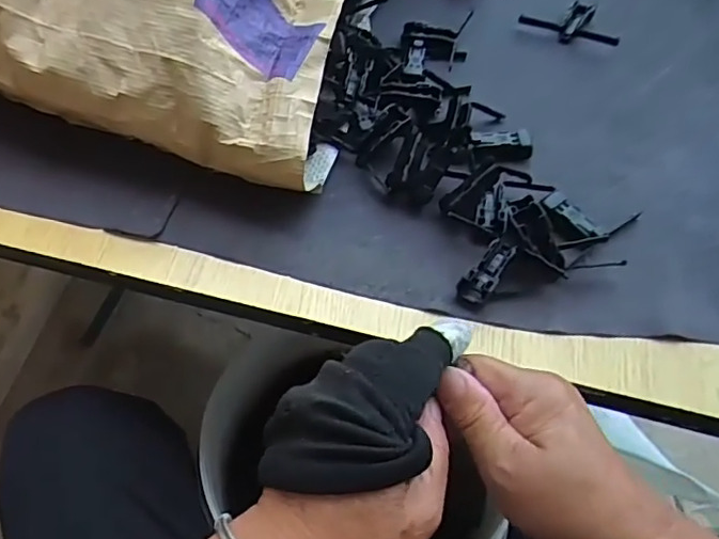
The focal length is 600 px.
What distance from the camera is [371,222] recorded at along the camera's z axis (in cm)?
44.0

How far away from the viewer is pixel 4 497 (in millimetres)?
412

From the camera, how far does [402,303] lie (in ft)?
1.318

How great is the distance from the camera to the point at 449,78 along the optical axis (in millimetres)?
524

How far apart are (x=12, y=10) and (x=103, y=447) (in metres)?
0.327

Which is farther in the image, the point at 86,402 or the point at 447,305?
the point at 86,402

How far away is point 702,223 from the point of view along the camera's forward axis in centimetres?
45.2

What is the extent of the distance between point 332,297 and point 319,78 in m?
0.148

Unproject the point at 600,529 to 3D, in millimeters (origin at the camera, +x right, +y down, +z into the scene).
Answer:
(100, 110, 263)

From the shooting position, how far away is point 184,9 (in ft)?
1.272

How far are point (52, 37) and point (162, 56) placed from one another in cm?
9.0

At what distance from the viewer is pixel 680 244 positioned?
0.441 metres

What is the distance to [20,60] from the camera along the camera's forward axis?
1.304ft

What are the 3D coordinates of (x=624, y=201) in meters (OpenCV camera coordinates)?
(0.187, -0.048, 0.460)

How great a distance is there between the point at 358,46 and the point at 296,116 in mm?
130

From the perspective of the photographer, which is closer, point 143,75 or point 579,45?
point 143,75

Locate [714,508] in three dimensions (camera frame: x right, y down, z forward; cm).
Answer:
(30.4, 20.9, 55.8)

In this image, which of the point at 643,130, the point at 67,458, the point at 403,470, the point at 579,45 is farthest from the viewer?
the point at 579,45

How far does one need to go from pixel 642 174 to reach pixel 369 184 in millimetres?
202

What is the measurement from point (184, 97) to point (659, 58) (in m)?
0.417

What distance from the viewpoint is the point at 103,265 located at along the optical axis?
40.4cm

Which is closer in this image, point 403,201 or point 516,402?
point 516,402

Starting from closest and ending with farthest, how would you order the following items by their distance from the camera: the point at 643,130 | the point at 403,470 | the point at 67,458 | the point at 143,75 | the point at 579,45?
the point at 403,470 → the point at 143,75 → the point at 67,458 → the point at 643,130 → the point at 579,45
